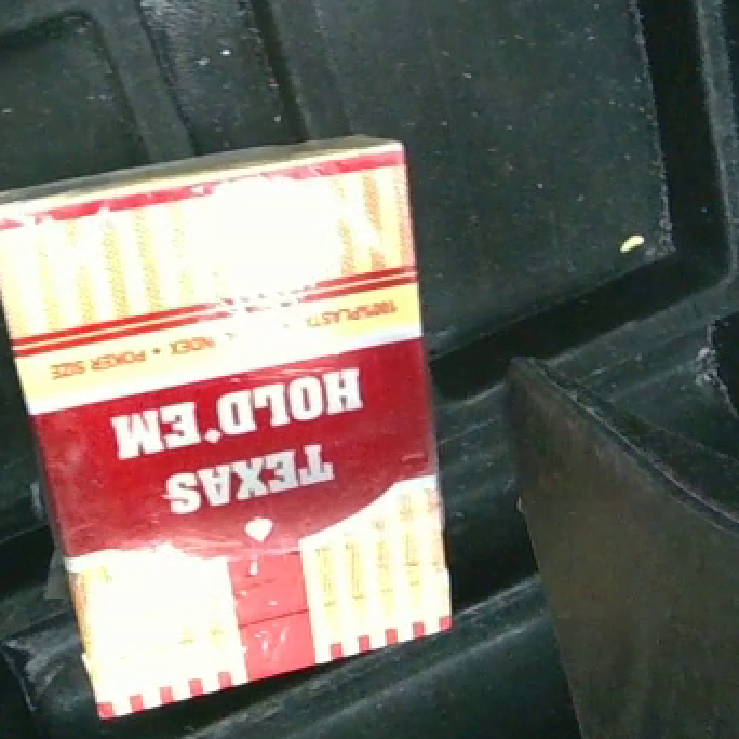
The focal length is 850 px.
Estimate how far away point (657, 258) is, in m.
0.188
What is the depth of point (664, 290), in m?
0.179
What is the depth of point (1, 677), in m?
0.176
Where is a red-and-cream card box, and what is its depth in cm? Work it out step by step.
Position in the image: (217, 312)
Edges: (42, 459), (423, 371)
Apparent size = sqrt((423 - 42)^2 + (459 - 371)^2) = 391 px
Actual size: about 6.3 cm
Depth = focal length * actual size / apparent size = 850 * 6.3 / 391 = 13.7 cm
